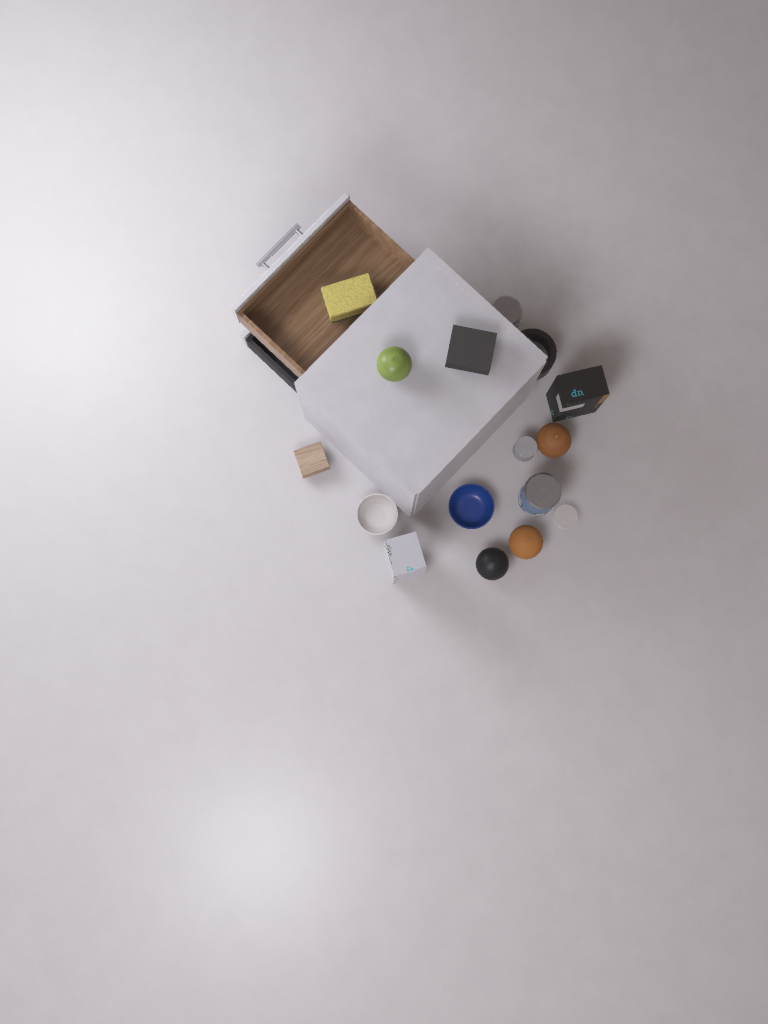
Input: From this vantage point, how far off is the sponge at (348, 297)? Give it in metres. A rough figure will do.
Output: About 2.3 meters from the camera.
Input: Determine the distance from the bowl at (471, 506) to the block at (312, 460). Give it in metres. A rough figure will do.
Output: The distance is about 0.3 meters.
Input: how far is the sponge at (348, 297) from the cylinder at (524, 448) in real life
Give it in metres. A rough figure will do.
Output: I'd say 0.5 meters.
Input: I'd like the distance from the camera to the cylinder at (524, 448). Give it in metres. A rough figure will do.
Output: 2.4 meters.
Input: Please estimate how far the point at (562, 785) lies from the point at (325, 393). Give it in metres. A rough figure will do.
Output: roughly 0.9 meters
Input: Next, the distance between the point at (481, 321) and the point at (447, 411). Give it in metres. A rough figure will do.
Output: About 0.2 meters apart.
